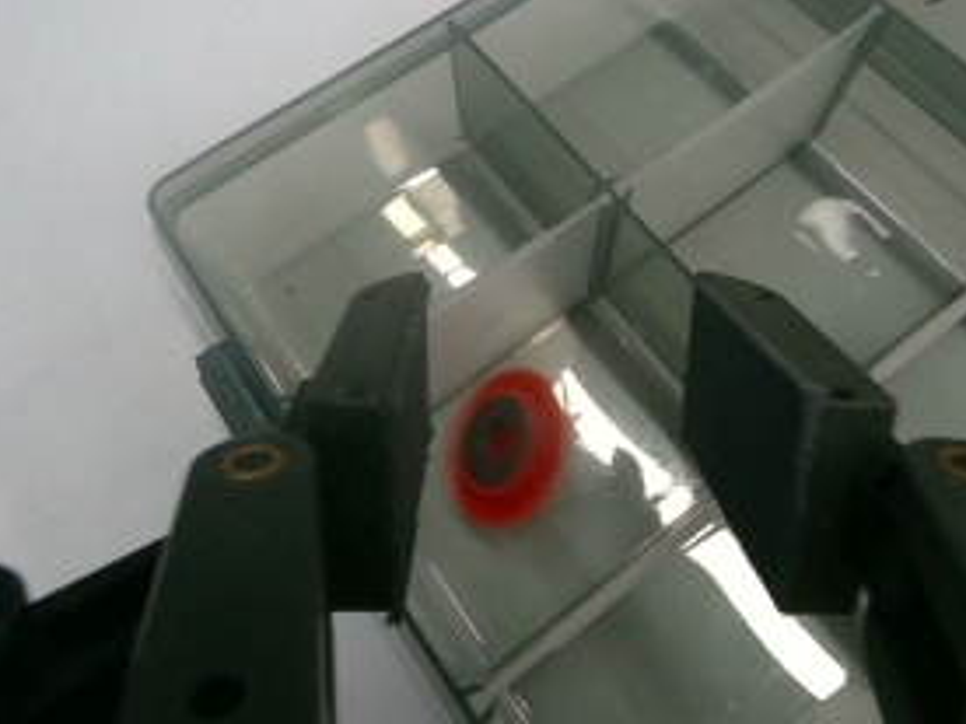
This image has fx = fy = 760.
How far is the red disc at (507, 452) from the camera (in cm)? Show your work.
True size ~ 3.0 cm
Endpoints: (492, 527), (524, 369)
Size in the image = sqrt((524 - 492)**2 + (527 - 369)**2) = 161 px
Depth = focal length * true size / size in the image = 760 * 3.0 / 161 = 14.2 cm
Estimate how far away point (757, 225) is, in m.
0.166
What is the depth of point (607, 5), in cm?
17.4
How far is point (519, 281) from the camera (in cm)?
12.8
